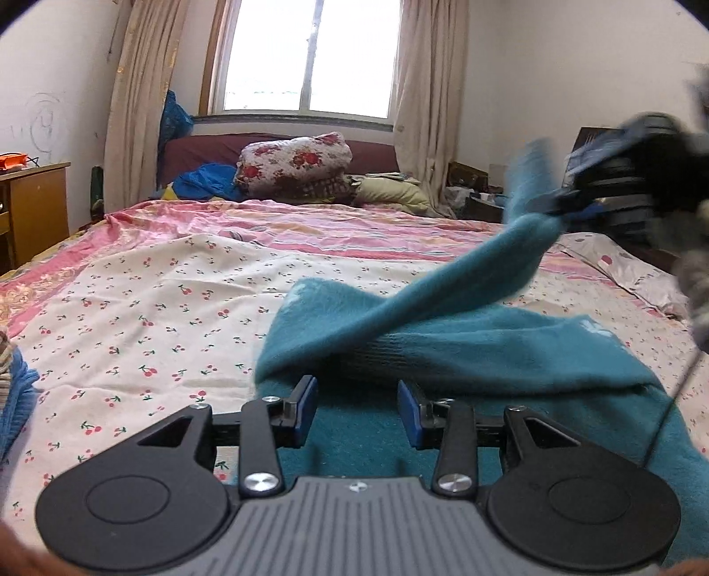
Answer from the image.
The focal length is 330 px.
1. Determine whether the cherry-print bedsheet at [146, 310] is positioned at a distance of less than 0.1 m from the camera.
No
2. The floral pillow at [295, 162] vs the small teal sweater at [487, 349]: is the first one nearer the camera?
No
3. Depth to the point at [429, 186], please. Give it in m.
Around 2.105 m.
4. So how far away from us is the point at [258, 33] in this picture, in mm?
Roughly 1785 mm.
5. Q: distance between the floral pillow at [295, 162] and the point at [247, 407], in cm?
Roughly 165.9 cm.
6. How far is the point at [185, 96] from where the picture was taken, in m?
1.782 m or so.
